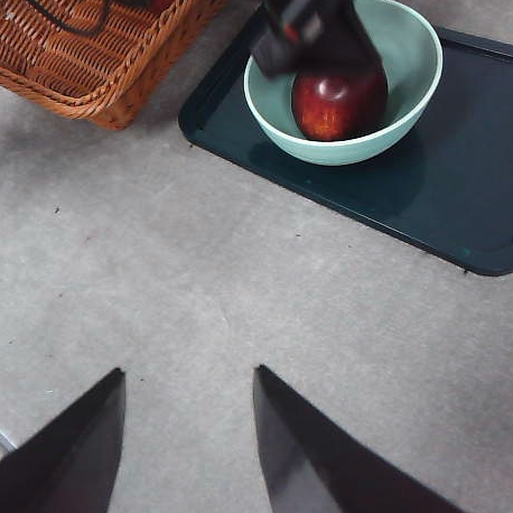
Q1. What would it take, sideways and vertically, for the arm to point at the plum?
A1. right by 3.7 inches; up by 2.0 inches

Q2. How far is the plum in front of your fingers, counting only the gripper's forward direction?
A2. 8.9 inches

